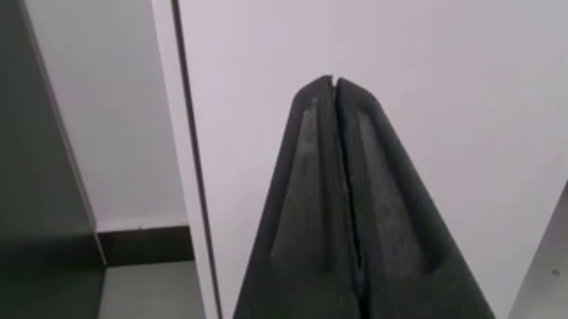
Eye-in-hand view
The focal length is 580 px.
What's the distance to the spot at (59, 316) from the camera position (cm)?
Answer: 61.0 cm
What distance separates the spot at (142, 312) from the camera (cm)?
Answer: 76.7 cm
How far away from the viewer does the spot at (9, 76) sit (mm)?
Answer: 500 mm
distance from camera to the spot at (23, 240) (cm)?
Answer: 52.4 cm
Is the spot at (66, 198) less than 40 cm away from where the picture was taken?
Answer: nope
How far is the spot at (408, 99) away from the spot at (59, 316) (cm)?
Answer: 46.5 cm
